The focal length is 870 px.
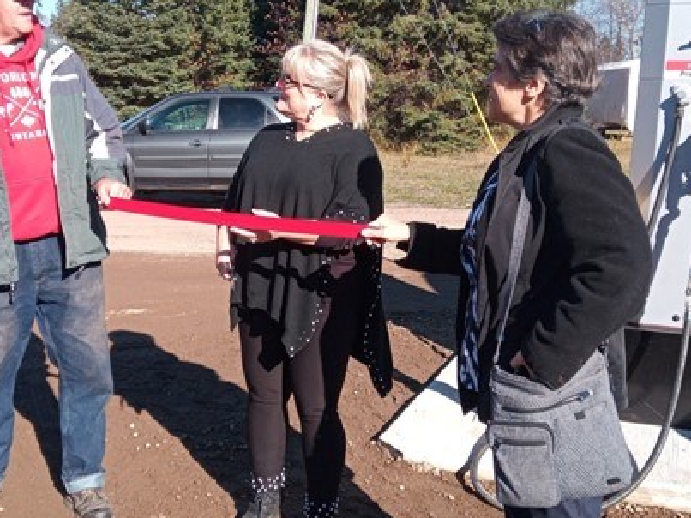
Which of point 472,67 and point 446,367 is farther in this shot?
point 472,67

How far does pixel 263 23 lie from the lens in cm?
3156

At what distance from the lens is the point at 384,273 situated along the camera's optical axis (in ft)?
26.9

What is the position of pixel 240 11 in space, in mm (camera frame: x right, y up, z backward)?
(-3808, 9028, -31334)

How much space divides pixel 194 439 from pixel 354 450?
79 centimetres

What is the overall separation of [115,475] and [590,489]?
2.35m

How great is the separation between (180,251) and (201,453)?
211 inches

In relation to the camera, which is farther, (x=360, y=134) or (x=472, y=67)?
(x=472, y=67)

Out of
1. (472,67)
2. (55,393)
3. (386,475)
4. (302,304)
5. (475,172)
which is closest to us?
(302,304)

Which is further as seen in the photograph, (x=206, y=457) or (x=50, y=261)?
(x=206, y=457)

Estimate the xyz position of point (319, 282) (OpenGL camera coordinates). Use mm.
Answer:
(-92, -82, -3074)

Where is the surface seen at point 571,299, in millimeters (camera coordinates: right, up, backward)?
(515, -91, -2033)

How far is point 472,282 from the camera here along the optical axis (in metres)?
2.29

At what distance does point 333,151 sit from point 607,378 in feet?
4.01

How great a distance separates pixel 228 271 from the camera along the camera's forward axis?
10.8 feet

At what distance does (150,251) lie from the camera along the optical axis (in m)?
9.21

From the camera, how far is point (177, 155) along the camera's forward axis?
13.1 meters

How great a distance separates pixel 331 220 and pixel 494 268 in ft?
3.07

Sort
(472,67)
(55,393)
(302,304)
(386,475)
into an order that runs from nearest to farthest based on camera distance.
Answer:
(302,304) → (386,475) → (55,393) → (472,67)

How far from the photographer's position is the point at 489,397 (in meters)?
2.27

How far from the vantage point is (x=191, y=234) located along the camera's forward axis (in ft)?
34.5

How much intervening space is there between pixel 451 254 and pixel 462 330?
33 cm

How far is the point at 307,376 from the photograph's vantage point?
3.14 meters
